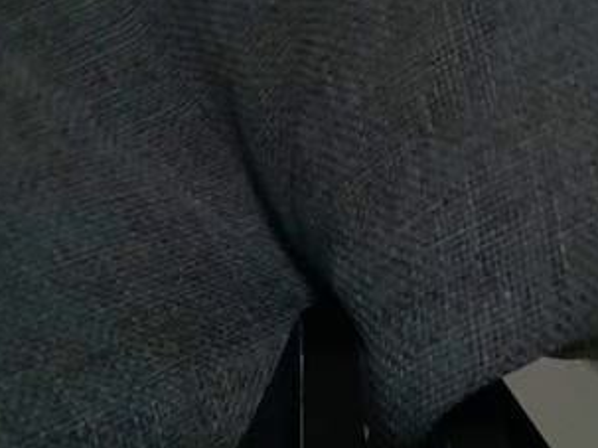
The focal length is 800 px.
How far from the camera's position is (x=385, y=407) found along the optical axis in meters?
0.077

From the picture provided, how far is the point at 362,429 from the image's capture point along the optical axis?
0.071 m

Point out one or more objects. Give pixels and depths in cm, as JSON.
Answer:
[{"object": "pillow", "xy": [70, 93], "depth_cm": 10.8}]

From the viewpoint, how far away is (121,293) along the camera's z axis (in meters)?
0.096

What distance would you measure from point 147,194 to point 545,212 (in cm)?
5.1

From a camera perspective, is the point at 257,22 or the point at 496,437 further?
the point at 257,22

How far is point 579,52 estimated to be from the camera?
85mm

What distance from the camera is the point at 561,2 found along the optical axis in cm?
8.8

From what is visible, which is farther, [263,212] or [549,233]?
[263,212]

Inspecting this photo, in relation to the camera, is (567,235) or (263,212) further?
(263,212)

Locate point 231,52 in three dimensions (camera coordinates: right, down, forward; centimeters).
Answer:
(-0.9, -2.2, 10.2)

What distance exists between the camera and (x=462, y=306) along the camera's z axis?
7.6 cm

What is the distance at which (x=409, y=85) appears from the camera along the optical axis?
87 mm

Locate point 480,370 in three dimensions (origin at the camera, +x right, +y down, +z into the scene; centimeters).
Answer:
(1.7, 1.4, 7.6)

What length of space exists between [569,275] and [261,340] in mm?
39

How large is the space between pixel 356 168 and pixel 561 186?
0.070 ft

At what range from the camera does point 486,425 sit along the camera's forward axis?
7.5 cm
